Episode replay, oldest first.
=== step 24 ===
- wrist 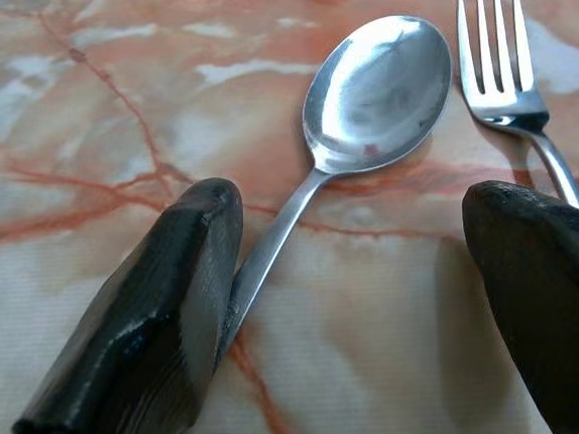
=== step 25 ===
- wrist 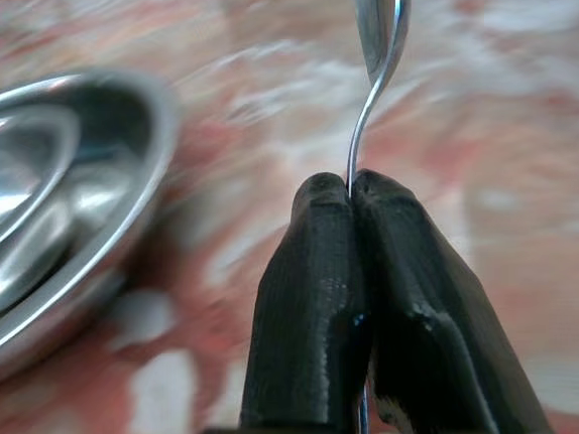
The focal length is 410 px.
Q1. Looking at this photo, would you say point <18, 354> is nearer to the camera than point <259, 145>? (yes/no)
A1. yes

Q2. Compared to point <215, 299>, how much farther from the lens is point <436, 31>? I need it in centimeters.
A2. 9.2

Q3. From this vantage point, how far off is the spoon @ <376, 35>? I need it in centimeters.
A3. 11.9

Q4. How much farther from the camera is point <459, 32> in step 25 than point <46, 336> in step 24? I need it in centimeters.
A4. 12.7

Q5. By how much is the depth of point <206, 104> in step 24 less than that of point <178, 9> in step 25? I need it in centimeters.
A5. 23.3

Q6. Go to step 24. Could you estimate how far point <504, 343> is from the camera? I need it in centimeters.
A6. 8.7

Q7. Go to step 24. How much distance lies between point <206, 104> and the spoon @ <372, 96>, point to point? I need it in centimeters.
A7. 5.4

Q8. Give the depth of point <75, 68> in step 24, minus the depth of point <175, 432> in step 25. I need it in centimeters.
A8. 4.2

